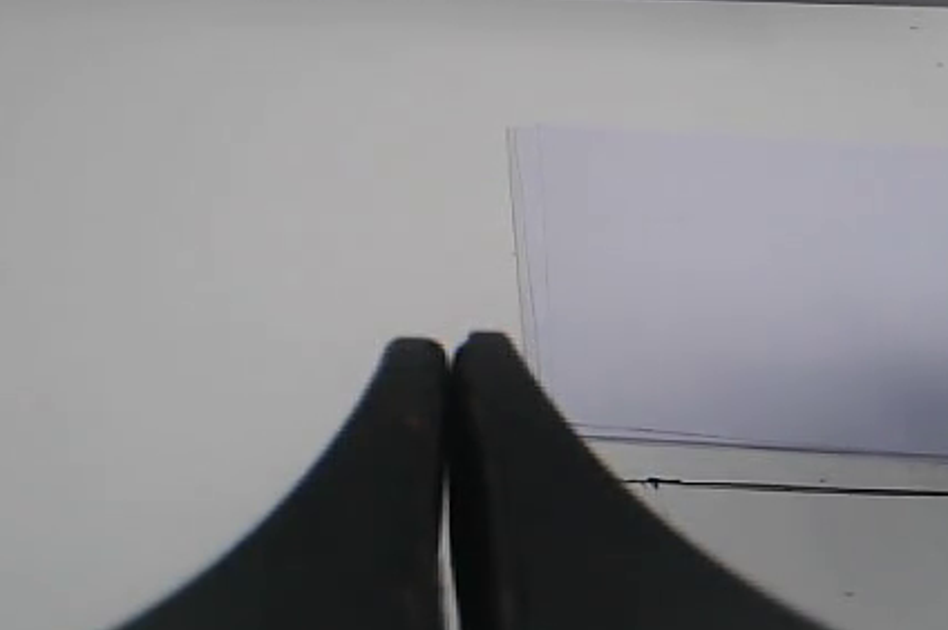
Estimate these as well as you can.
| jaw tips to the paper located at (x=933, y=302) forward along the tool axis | 30cm |
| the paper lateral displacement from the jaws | right by 20cm |
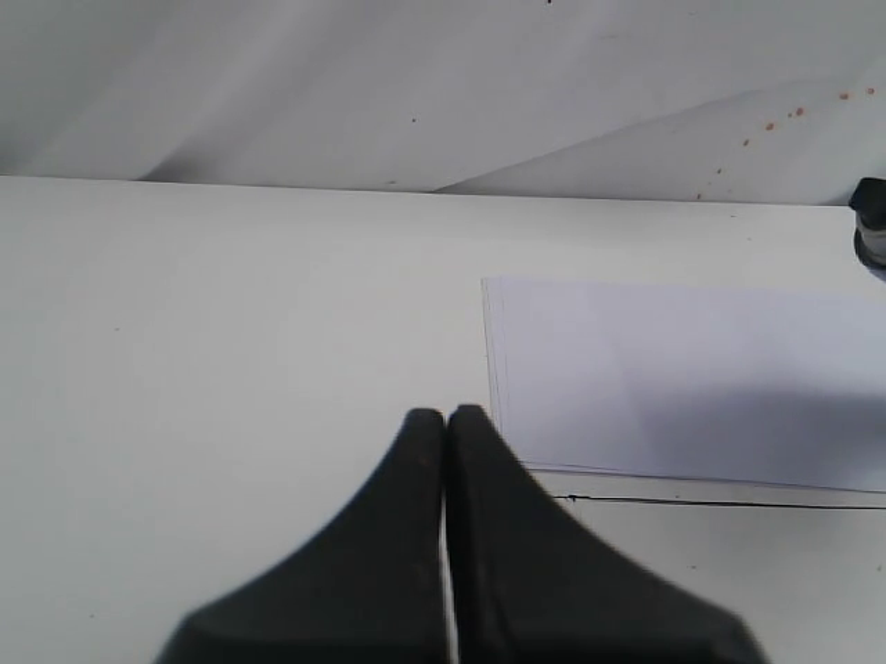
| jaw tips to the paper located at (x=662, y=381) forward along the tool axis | 30cm |
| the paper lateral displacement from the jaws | right by 14cm |
